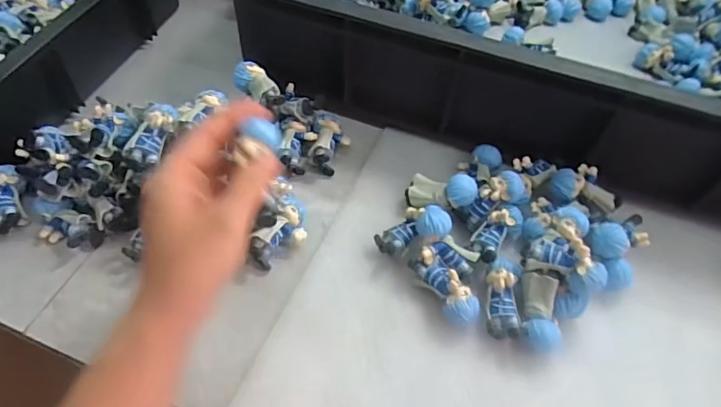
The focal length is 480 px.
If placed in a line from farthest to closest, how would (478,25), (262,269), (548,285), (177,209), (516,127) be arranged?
1. (478,25)
2. (516,127)
3. (262,269)
4. (548,285)
5. (177,209)

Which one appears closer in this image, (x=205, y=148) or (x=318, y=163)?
(x=205, y=148)

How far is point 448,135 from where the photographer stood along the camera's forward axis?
0.474 m

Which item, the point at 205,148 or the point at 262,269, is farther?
the point at 262,269

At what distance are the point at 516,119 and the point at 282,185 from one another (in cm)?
22.3

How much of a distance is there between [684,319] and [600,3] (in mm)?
427

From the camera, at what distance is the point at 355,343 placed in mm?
363

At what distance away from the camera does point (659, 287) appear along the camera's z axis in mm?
413

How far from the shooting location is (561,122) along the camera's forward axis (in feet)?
1.396

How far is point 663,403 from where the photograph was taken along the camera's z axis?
13.81 inches

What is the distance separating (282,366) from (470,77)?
0.287 m

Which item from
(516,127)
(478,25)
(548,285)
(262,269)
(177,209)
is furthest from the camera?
(478,25)

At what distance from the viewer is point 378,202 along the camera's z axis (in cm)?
43.8

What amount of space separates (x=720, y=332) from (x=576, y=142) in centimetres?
19.0

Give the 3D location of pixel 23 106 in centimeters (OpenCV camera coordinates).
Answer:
(-29.5, -8.5, 42.0)

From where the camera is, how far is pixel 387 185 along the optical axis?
17.57 inches

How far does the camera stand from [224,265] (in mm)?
253

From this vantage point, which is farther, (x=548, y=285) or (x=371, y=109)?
(x=371, y=109)

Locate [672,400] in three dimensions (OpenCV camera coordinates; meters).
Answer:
(0.230, 0.144, 0.353)

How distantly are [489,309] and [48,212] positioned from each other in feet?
1.199

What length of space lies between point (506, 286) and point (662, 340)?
5.36 inches

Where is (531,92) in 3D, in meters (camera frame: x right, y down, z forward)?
(0.152, -0.099, 0.425)

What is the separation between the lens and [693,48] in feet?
1.829
